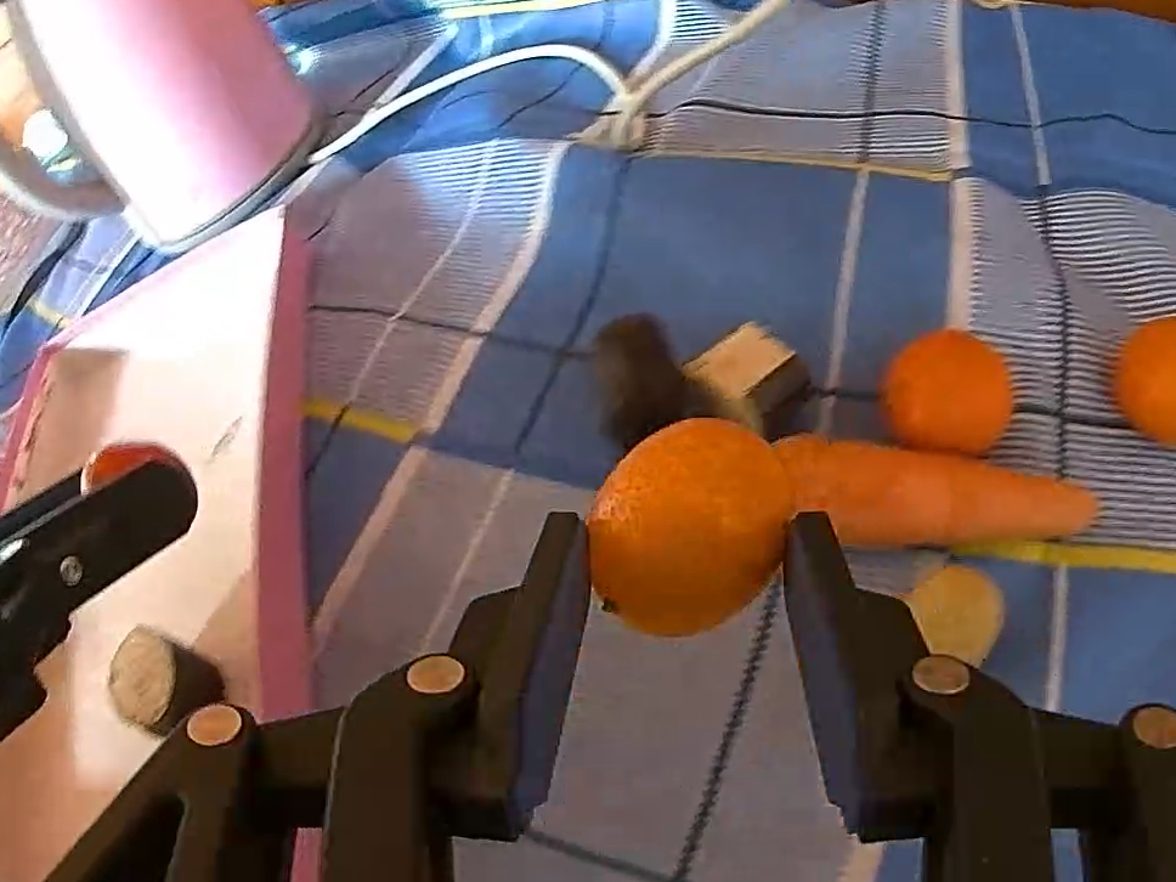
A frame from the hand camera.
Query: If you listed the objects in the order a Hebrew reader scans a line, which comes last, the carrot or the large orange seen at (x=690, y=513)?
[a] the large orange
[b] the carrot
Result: a
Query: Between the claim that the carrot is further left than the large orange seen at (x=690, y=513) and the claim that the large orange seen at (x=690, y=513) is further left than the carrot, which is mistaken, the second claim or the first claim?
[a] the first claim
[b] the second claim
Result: a
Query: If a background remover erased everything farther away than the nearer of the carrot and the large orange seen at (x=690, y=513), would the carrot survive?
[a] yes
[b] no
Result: b
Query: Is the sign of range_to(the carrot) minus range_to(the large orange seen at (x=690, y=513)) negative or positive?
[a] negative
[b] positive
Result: b
